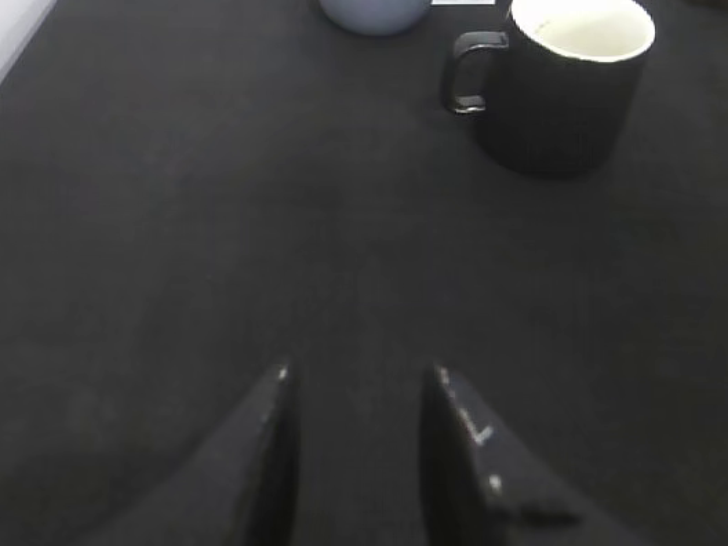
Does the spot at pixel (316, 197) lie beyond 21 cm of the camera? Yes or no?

Yes

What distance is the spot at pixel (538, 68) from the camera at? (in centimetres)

Estimated at 36.8 cm.

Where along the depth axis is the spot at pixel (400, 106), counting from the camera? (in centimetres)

The spot at pixel (400, 106) sits about 44.9 cm away.

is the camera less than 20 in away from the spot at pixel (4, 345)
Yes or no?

Yes

